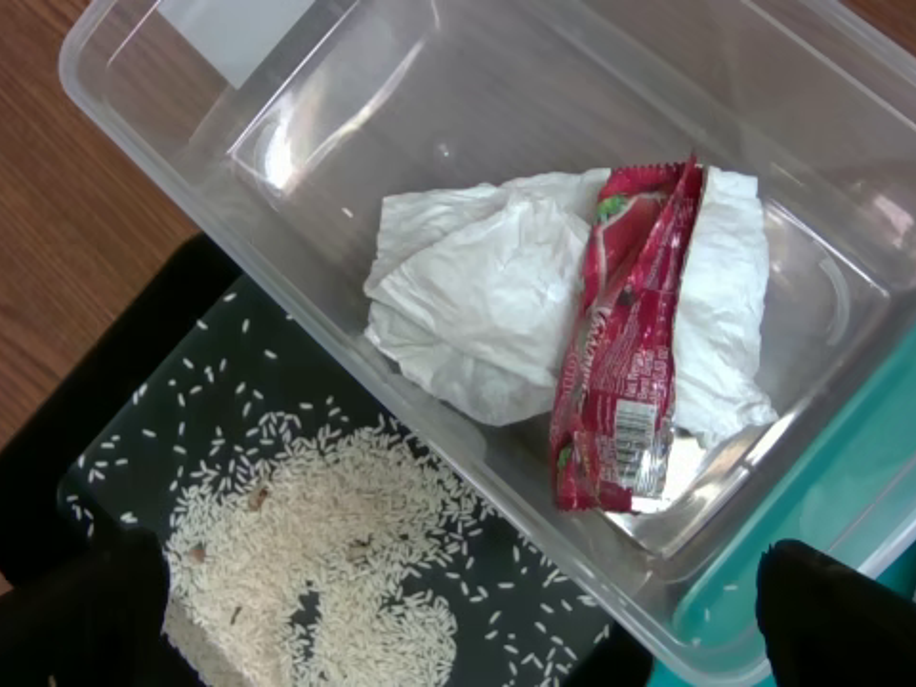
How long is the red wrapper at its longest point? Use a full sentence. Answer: The physical length of the red wrapper comes to roughly 12.7 cm.
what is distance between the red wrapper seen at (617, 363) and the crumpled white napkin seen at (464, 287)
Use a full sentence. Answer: distance from the red wrapper to the crumpled white napkin is roughly 6.5 cm
